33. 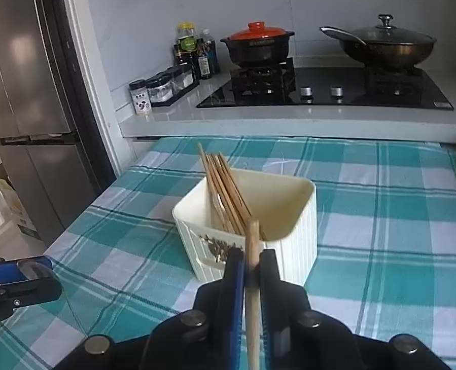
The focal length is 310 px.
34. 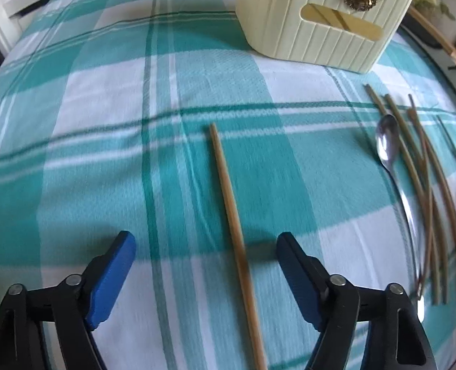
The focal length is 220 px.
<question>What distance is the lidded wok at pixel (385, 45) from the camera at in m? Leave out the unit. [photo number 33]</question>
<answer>0.705</answer>
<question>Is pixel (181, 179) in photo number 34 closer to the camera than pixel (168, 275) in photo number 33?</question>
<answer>yes</answer>
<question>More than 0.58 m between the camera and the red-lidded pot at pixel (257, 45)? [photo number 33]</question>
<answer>yes</answer>
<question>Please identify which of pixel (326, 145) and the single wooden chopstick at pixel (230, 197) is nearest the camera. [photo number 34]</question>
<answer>single wooden chopstick at pixel (230, 197)</answer>
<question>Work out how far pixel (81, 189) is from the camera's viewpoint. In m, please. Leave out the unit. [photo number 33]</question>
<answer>1.164</answer>
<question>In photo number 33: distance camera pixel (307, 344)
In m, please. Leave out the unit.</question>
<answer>0.073</answer>
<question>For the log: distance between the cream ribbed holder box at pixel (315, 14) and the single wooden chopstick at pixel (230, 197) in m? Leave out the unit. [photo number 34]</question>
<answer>0.169</answer>
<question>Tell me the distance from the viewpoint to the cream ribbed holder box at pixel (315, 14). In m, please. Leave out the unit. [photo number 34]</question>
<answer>0.137</answer>
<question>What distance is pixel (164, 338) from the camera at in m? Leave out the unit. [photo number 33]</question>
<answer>0.072</answer>
